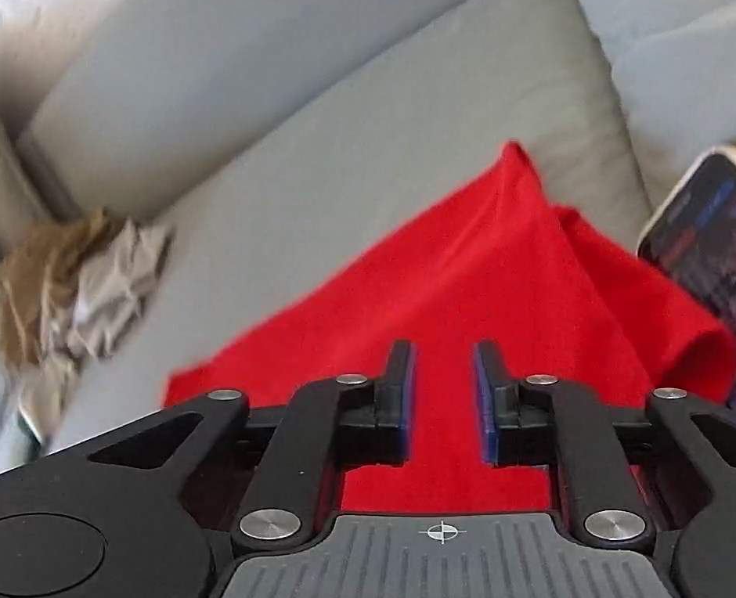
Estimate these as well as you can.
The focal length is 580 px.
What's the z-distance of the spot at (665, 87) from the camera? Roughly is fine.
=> That's 0.26 meters.
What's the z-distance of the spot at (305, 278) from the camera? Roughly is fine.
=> That's 0.44 meters.
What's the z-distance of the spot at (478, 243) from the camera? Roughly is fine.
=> That's 0.31 meters.
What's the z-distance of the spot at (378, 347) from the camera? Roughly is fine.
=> That's 0.33 meters.
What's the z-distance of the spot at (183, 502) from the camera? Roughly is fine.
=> That's 0.07 meters.
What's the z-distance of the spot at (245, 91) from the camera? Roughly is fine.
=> That's 0.64 meters.
